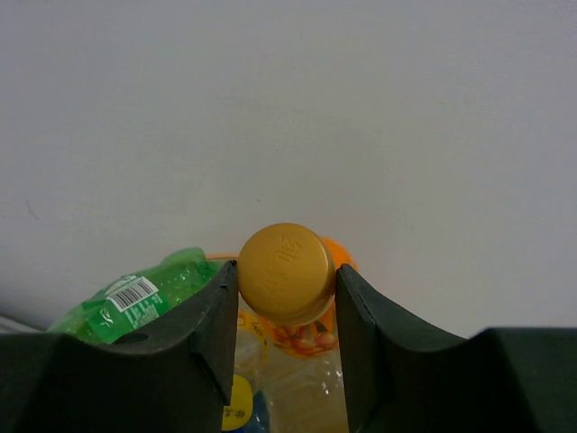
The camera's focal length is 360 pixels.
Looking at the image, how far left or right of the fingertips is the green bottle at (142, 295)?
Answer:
Left 9.9 cm
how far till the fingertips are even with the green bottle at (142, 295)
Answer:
3.8 cm
